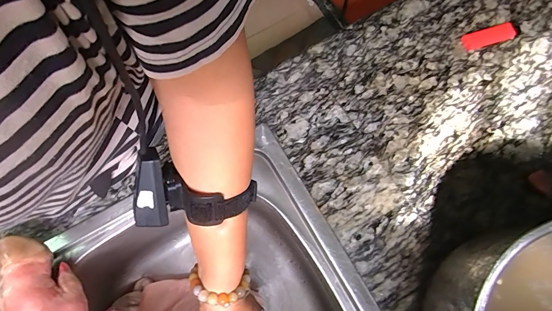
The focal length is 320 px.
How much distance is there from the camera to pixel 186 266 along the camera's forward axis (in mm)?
519

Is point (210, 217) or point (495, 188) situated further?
point (495, 188)

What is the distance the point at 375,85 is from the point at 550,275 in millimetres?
279

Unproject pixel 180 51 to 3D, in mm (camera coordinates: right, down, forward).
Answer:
(-54, -59, 183)

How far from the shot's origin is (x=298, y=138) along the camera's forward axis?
425 mm

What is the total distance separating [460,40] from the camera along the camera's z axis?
0.45 metres

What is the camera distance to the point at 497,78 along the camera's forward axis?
43.9 cm

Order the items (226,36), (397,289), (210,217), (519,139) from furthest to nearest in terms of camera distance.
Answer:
(519,139) > (397,289) > (210,217) > (226,36)

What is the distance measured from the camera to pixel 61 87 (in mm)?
145

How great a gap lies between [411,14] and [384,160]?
22.7 centimetres

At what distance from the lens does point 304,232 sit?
39.1 centimetres

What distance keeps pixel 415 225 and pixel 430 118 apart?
14.3 centimetres

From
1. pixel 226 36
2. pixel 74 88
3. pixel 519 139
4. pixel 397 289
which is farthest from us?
pixel 519 139

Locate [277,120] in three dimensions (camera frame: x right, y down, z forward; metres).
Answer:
(0.002, -0.046, 0.433)

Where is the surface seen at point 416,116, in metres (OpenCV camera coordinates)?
(0.187, -0.052, 0.429)

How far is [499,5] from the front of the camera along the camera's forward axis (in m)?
0.47

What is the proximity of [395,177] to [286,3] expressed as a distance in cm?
121.3

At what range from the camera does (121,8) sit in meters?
0.16

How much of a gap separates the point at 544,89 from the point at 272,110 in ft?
1.20

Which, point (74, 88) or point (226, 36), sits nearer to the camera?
point (74, 88)

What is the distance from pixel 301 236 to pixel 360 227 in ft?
0.24

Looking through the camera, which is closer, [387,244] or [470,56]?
[387,244]

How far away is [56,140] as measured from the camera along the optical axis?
0.529 feet
